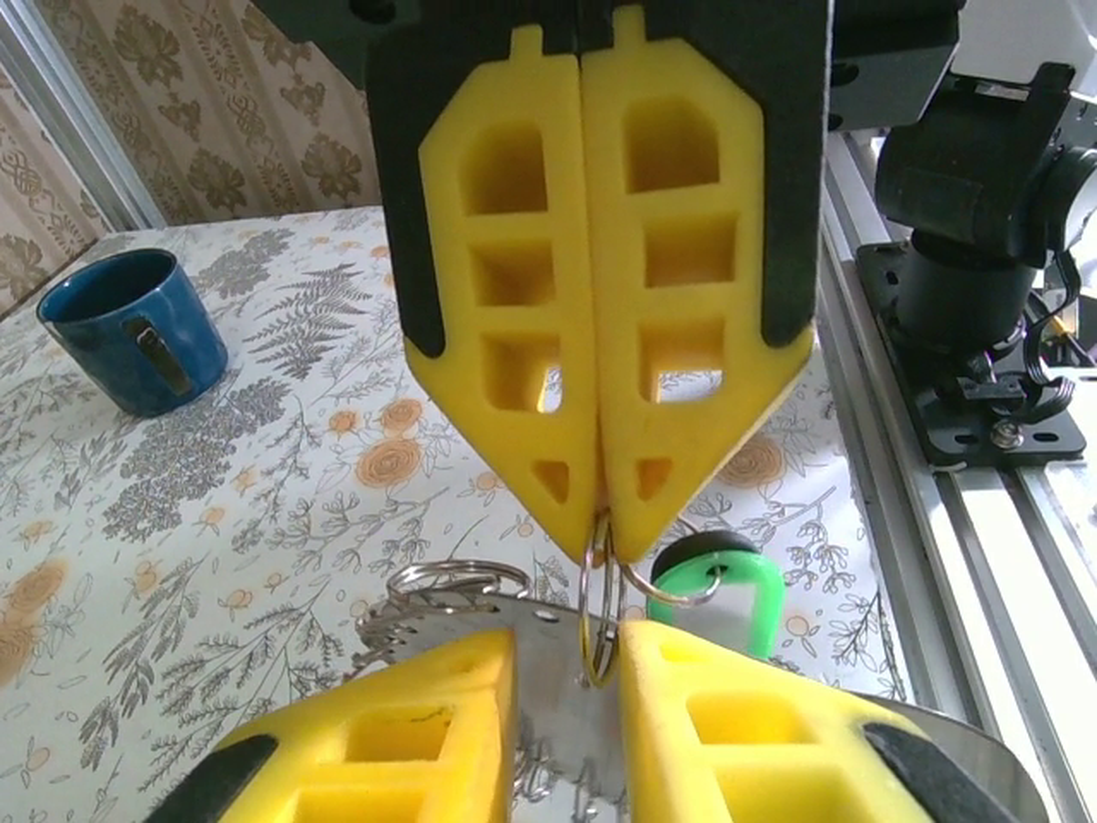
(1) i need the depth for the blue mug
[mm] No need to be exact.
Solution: 408
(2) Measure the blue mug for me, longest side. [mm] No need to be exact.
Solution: 116
